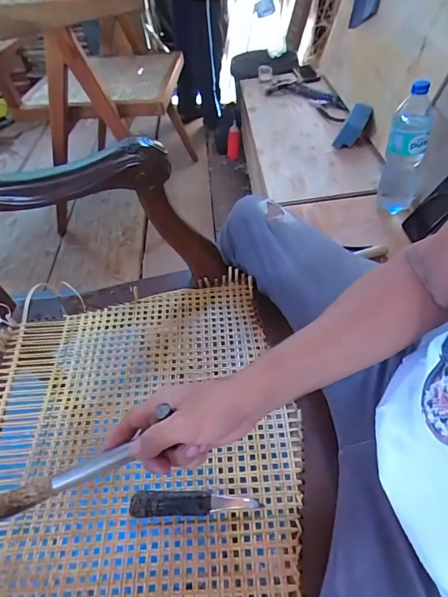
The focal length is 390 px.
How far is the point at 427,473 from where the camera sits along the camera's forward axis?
32.8 centimetres

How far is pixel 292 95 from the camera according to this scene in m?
1.557

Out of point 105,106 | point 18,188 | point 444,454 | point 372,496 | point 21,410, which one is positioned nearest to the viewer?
point 444,454

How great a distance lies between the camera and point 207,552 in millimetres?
417

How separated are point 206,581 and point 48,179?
496 millimetres

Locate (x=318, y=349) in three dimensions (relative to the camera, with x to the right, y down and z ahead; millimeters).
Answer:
(95, 51, 392)

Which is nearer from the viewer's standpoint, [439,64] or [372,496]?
[372,496]

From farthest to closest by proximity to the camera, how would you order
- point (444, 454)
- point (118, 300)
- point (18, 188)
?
point (118, 300) → point (18, 188) → point (444, 454)

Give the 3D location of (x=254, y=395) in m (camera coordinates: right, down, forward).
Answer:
(0.030, 0.094, 0.379)

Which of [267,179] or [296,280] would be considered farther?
[267,179]

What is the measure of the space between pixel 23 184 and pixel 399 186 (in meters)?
0.791

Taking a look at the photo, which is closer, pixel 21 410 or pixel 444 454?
pixel 444 454

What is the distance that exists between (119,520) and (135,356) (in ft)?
0.730

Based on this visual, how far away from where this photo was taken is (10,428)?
524mm

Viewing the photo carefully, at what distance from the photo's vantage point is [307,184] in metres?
1.102

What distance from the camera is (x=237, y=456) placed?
48.4 cm

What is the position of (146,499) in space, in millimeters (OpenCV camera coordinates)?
(-87, 227, 442)

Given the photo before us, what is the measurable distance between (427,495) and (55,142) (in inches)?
49.94

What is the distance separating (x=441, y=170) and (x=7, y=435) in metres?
0.928

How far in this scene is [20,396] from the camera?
0.558m

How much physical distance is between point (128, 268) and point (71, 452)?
0.979m

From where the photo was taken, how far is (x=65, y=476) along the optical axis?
400mm

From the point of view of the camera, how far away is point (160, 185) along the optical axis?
53.1 centimetres
